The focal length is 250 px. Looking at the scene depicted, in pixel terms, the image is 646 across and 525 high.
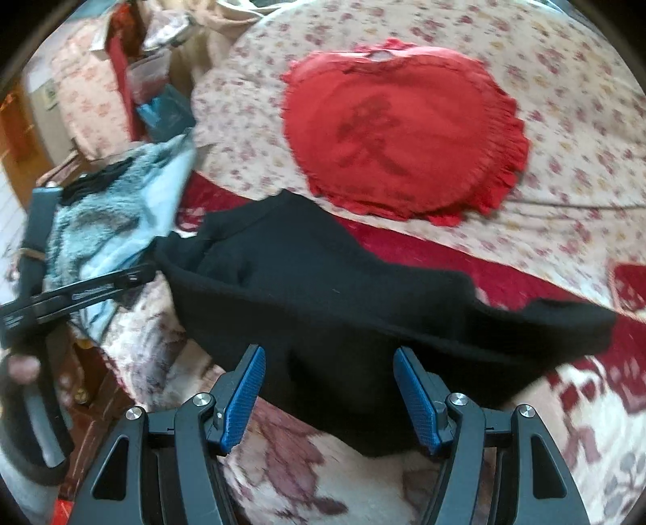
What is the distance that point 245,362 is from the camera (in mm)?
101

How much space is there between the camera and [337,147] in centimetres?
34.8

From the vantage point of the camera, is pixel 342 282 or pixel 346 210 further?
pixel 346 210

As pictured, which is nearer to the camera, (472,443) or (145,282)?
(472,443)

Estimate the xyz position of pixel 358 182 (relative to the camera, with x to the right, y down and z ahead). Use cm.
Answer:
(5.3, -16.5, 37.1)

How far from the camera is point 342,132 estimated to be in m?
0.33

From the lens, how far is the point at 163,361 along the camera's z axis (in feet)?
0.80

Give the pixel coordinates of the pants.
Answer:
(343, 323)

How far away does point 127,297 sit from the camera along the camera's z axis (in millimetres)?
331

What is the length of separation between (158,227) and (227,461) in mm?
453

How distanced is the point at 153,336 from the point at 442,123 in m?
0.48

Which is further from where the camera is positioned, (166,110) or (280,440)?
(166,110)

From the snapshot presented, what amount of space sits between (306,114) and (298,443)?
0.45m

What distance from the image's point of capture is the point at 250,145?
552 millimetres

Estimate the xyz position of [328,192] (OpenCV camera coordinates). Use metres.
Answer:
(0.005, -0.173, 0.435)

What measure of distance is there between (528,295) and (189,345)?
0.38 metres

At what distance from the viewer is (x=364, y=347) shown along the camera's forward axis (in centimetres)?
14.0

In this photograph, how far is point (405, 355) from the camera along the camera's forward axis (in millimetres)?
107
